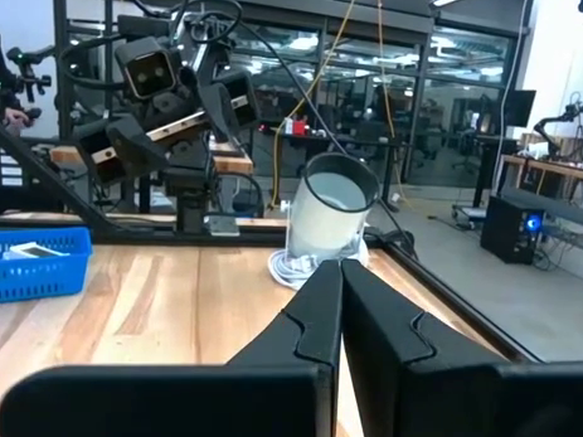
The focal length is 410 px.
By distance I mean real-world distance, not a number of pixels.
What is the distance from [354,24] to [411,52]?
765 millimetres

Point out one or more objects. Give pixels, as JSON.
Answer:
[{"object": "clear cup", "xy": [331, 213]}]

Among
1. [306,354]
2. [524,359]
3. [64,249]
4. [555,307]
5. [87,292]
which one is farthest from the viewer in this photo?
[555,307]

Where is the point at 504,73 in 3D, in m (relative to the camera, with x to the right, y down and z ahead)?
(2.642, -1.799, 4.897)

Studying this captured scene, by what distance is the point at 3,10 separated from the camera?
6.907 ft

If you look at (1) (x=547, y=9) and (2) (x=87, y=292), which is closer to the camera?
(2) (x=87, y=292)

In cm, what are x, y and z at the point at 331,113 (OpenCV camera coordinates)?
(49.9, -128.6, 499.7)

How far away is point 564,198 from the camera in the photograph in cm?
347.7

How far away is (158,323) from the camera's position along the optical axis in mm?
485

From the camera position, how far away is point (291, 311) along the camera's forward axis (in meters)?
0.075

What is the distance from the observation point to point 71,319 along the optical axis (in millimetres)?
475

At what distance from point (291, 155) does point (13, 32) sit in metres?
3.186

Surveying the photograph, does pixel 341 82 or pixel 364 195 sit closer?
pixel 364 195

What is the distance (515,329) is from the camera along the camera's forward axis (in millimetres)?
2331

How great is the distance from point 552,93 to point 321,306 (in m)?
4.890

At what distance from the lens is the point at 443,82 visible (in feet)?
16.250

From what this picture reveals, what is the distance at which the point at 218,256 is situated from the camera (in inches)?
27.54

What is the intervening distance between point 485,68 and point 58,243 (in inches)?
213.96
